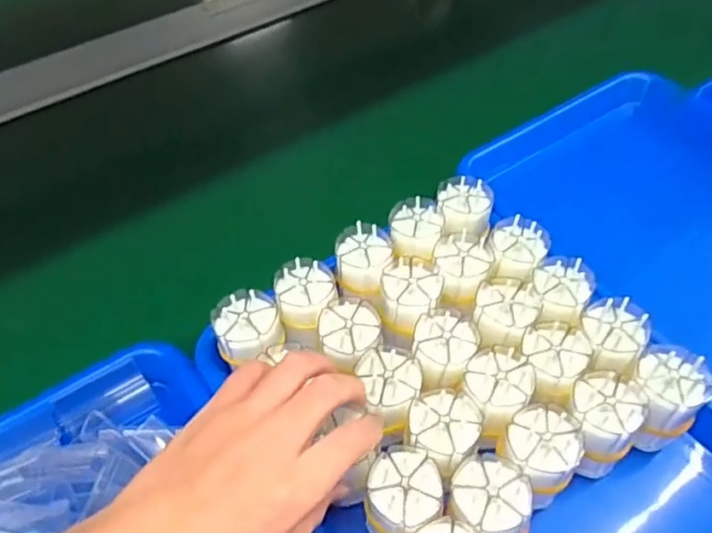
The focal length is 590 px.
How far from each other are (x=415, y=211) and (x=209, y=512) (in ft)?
0.790

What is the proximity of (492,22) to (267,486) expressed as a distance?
2.812ft

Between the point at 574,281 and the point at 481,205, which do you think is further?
the point at 481,205

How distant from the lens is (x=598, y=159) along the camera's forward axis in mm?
589

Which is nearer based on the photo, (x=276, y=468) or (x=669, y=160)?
(x=276, y=468)

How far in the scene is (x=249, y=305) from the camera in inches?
14.35

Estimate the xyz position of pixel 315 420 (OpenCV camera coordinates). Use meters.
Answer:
(-0.018, 0.068, 0.264)

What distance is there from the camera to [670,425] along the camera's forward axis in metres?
0.336

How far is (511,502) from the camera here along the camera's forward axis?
0.940 feet

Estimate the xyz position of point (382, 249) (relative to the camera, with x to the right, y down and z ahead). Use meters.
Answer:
(0.017, -0.011, 0.392)

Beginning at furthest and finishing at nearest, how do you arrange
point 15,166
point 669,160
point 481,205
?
point 15,166 → point 669,160 → point 481,205

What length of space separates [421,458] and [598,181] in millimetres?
400

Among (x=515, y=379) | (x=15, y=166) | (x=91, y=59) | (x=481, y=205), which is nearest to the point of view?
(x=515, y=379)

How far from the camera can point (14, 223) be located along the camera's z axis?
128.4cm

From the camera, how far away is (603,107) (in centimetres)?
56.7

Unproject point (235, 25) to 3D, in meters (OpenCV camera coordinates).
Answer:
(-0.155, -0.311, 0.766)

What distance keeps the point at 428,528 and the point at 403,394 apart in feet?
0.237

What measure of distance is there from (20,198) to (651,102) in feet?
3.934

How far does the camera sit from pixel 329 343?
0.353 meters

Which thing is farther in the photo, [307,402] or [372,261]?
[372,261]

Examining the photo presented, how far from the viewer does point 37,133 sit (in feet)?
3.952

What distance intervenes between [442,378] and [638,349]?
117 mm

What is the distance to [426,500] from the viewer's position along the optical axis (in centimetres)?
28.9
